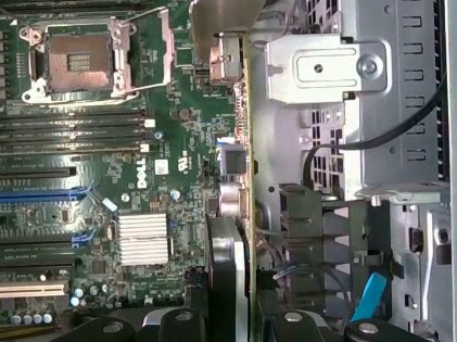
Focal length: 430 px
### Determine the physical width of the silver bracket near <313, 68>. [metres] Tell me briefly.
The real-world width of the silver bracket near <313, 68> is close to 0.048 metres.

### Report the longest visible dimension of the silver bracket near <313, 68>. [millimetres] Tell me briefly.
The maximum extent of the silver bracket near <313, 68> is roughly 83 millimetres.

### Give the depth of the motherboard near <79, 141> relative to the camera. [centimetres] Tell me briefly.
Along the camera's viewing axis, the motherboard near <79, 141> is 37.6 centimetres out.

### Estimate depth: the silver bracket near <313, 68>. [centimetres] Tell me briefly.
Seen from the camera, the silver bracket near <313, 68> lies at a depth of 30.1 centimetres.

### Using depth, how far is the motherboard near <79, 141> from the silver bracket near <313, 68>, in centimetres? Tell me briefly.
The distance of the motherboard near <79, 141> from the silver bracket near <313, 68> is about 20.7 centimetres.

